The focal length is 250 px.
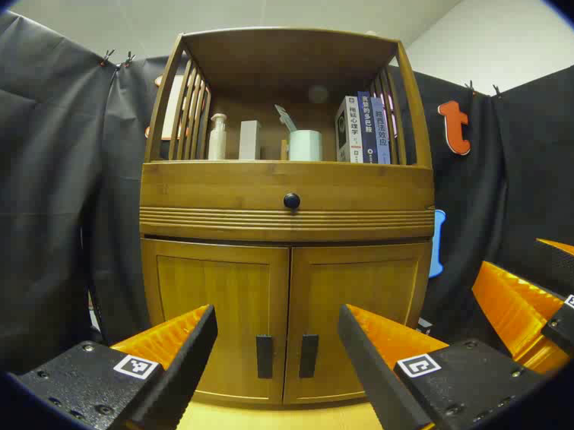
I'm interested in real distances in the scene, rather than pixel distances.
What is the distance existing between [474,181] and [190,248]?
3.316ft

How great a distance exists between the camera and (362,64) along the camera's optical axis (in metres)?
0.537

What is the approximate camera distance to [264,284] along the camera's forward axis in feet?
1.257

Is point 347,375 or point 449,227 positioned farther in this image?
point 449,227

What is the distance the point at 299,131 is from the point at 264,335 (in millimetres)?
485

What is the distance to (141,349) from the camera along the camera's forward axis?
0.083m

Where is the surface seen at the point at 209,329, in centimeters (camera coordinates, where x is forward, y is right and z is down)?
(13.3, -4.8, 8.3)

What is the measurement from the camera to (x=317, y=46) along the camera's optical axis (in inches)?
18.80

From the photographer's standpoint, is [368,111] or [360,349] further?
[368,111]

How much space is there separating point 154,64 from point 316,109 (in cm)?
73.7

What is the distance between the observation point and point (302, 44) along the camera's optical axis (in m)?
0.473

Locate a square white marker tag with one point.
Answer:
[135,365]

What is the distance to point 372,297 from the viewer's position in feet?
1.297

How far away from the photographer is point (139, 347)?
0.084 meters

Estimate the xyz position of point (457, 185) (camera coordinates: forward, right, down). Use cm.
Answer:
(76.7, 66.0, -11.3)

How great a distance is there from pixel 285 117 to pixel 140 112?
60.8 cm

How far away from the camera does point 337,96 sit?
0.733m
